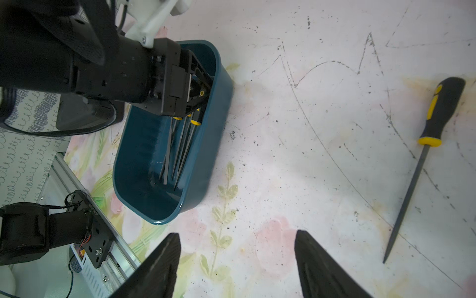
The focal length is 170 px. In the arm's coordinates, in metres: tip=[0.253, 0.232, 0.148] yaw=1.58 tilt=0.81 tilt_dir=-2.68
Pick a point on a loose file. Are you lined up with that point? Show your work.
Loose file: at (422, 155)
Going straight down, the gripper lands at: (280, 213)
Gap right in the picture: about 0.141 m
Gap up in the picture: about 0.058 m
Picture right, in the arm's axes = (cos(yaw), sin(yaw)) = (cos(1.58), sin(1.58)) = (-0.009, 1.000)
Picture up, in the arm's axes = (-sin(yaw), cos(yaw)) = (-1.000, -0.009)
Move = gap right * picture right + gap up * picture up = 0.141 * (-0.009, 1.000) + 0.058 * (-1.000, -0.009) = (-0.059, 0.140) m
Goal = tip + move = (0.253, 0.232) + (-0.059, 0.140) = (0.194, 0.372) m
Distance to move = sqrt((-0.059)^2 + 0.140^2) = 0.152 m
Lined up (within 0.02 m)? 0.152 >= 0.02, so no
